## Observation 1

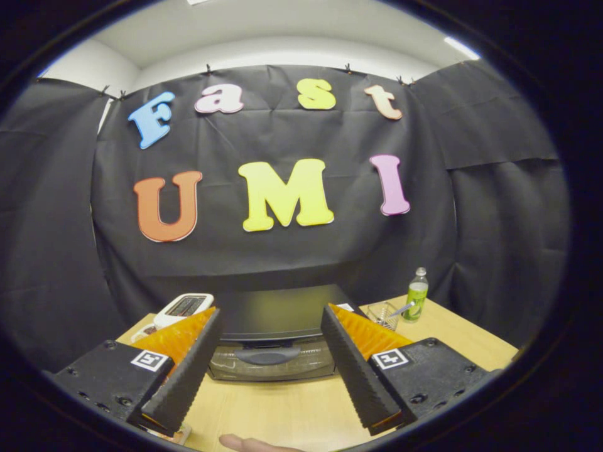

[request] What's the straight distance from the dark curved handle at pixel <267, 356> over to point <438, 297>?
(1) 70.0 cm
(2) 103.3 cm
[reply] (2) 103.3 cm
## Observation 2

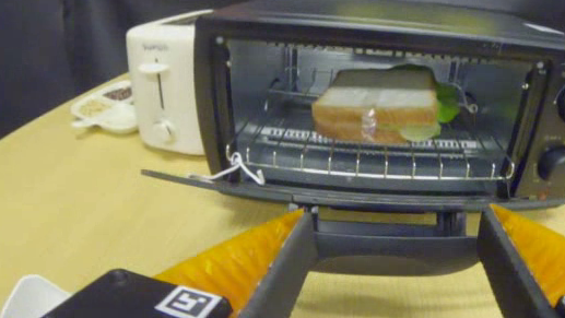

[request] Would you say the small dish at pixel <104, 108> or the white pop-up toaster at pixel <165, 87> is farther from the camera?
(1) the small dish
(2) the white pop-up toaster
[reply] (1) the small dish
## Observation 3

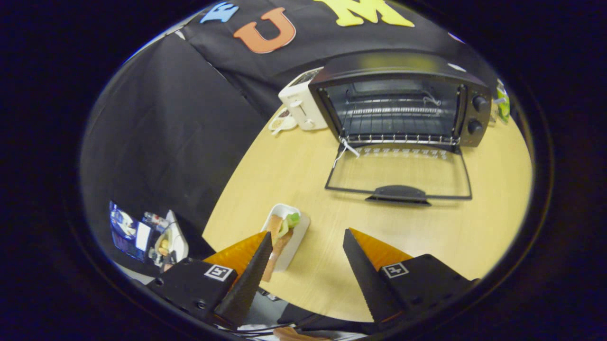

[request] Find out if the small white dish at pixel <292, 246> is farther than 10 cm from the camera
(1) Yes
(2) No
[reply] (1) Yes
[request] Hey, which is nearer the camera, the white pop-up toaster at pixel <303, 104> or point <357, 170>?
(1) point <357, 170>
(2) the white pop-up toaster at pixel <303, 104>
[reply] (1) point <357, 170>
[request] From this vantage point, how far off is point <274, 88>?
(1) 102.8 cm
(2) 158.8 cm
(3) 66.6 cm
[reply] (3) 66.6 cm
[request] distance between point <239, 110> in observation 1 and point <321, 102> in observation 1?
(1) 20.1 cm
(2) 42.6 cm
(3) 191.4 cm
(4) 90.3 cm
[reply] (2) 42.6 cm
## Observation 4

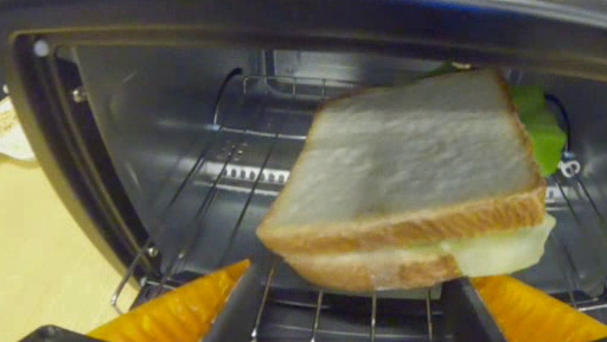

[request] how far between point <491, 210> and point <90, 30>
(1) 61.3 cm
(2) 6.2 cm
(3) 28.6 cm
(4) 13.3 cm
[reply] (4) 13.3 cm
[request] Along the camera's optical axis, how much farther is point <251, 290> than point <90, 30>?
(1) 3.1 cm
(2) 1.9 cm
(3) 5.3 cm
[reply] (3) 5.3 cm
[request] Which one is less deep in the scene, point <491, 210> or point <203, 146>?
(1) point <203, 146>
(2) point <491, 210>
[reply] (2) point <491, 210>
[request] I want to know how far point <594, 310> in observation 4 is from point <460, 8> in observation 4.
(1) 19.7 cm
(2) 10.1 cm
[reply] (1) 19.7 cm
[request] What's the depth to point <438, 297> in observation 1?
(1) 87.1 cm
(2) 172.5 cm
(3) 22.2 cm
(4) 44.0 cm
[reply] (1) 87.1 cm
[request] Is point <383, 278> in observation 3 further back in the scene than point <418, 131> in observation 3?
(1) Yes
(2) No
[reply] (2) No
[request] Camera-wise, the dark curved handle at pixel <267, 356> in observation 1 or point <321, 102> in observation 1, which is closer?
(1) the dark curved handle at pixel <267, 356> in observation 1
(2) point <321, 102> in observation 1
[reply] (1) the dark curved handle at pixel <267, 356> in observation 1
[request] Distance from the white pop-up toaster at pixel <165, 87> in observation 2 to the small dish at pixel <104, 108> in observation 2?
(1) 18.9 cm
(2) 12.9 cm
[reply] (1) 18.9 cm
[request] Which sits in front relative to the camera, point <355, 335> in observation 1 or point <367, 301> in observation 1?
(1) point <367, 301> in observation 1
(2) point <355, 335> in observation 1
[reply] (2) point <355, 335> in observation 1
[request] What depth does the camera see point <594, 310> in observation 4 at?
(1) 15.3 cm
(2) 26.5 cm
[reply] (1) 15.3 cm
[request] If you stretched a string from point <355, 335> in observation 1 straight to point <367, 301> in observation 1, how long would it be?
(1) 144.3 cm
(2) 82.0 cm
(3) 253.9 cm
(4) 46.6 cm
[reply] (2) 82.0 cm
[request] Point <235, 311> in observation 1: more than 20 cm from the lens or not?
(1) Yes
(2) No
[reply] (1) Yes
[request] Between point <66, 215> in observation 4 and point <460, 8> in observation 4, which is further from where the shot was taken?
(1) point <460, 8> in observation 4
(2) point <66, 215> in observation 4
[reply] (2) point <66, 215> in observation 4
